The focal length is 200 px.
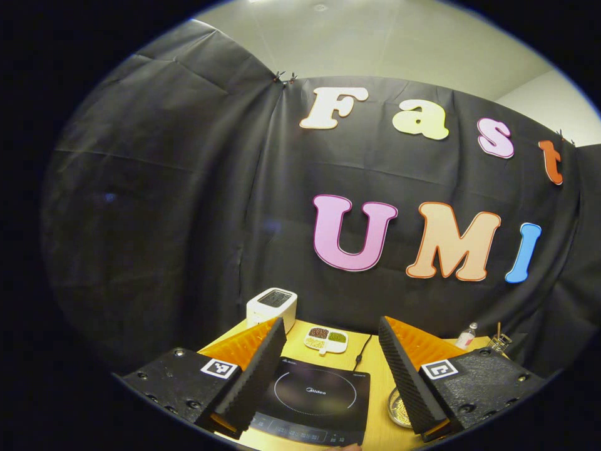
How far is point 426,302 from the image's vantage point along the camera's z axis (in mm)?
587

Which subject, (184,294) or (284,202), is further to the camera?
(284,202)

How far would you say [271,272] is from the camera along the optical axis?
817 mm

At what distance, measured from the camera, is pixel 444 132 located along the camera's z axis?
532 mm

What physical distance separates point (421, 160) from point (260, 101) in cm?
75.8

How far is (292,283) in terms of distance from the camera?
78.3 cm

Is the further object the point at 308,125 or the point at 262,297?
the point at 308,125

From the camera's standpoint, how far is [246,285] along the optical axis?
86.9 cm

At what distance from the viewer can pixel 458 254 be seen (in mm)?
530

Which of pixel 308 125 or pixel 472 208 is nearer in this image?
pixel 472 208

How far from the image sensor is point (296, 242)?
77.3cm

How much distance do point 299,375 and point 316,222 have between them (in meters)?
0.578

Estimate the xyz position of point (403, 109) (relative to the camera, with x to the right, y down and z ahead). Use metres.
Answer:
(0.381, -0.528, 0.590)

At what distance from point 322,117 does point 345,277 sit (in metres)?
0.751

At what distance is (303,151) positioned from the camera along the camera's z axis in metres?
0.762

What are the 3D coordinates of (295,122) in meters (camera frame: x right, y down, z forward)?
(-0.039, -0.515, 0.781)

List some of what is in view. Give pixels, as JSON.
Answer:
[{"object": "cooktop", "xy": [315, 394]}, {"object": "pot", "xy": [399, 407]}]

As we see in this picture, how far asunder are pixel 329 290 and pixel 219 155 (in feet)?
2.329
